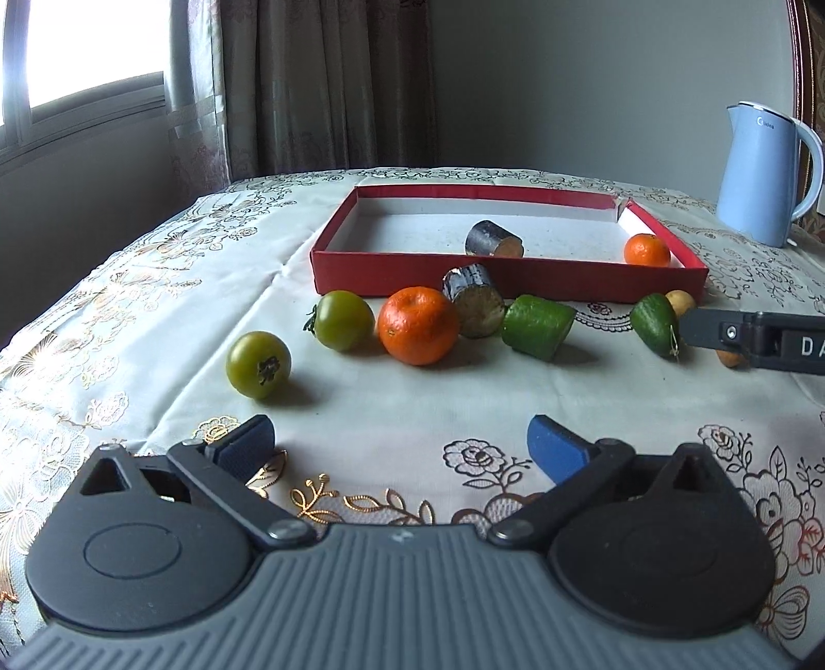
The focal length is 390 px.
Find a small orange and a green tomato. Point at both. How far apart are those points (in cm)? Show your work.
Small orange: pixel (646, 250), depth ≈ 27.3 cm
Green tomato: pixel (258, 365), depth ≈ 17.5 cm
Gap across the image ≈ 28.7 cm
Depth gap = 27.3 − 17.5 = 9.8 cm
Distance = √(gap across the image² + depth gap²) = √(28.7² + 9.8²) = 30.3 cm
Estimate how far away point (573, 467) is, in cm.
10.2
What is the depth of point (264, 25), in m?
0.59
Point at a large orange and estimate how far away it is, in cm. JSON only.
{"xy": [418, 325], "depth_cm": 19.7}
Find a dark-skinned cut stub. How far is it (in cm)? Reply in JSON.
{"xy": [473, 300], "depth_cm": 22.3}
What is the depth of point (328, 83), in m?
0.82
